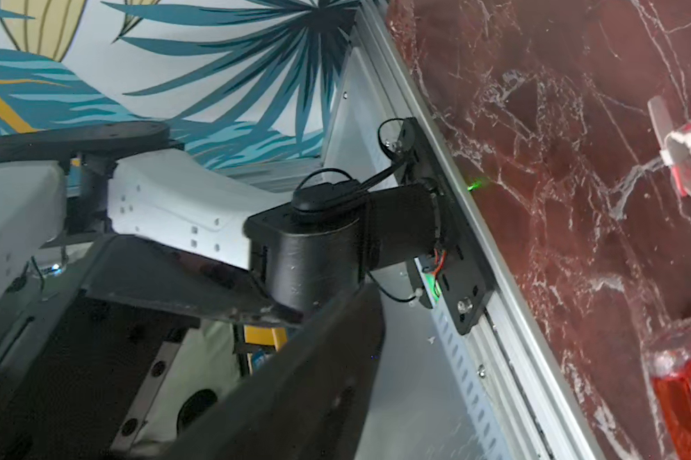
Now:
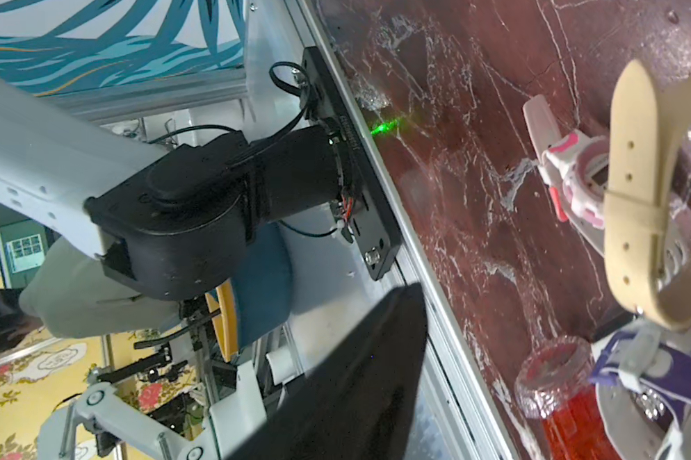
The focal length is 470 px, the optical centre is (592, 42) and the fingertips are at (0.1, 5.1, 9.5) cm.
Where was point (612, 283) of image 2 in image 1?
out of view
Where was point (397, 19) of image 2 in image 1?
[509, 74]
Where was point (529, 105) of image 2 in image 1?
[652, 104]
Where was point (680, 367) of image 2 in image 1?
out of view
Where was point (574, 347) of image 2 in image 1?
[689, 325]
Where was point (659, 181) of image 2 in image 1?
out of view
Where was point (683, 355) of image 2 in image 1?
out of view
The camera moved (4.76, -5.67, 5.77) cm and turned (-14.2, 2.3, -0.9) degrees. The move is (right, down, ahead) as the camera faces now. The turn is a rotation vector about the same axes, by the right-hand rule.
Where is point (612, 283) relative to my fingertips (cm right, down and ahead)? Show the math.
Match in image 1: out of view, so can't triangulate
Depth ≈ 10.8 cm
Right of the camera ≈ 0.5 cm
Down from the camera ≈ 5.2 cm
Offset = (right, down, depth) - fingertips = (0.5, 5.2, 10.8) - (0.1, 5.1, 9.5) = (0.4, 0.1, 1.3) cm
Between the fingers? maybe
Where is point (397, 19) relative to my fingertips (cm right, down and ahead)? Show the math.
Match in image 1: (509, 74)
Lens distortion: small
With the camera's turn undone = (509, 74) rotated by (14.2, -2.3, 0.9) degrees = (488, -45)
Shift in x = 488 - 397 = 91 px
Pixels from centre = 488 - 592 = -104 px
Depth = (focal length × move right - pixels from centre × move ahead) / shift = (470 × 4.76 - (-104) × 5.77) / 91 = (2237.2 - (-600.08)) / 91 = 2837.28 / 91 = 31.2 cm
Right of the camera = (x - centre x) × depth / focal length = (397 - 592) × 31.2 / 470 = -12.9 cm
Down from the camera = (y - centre y) × depth / focal length = (19 - 42) × 31.2 / 470 = -1.5 cm
Offset = (right, down, depth) - fingertips = (-12.9, -1.5, 31.2) - (0.1, 5.1, 9.5) = (-13.0, -6.6, 21.7) cm
Between the fingers? no
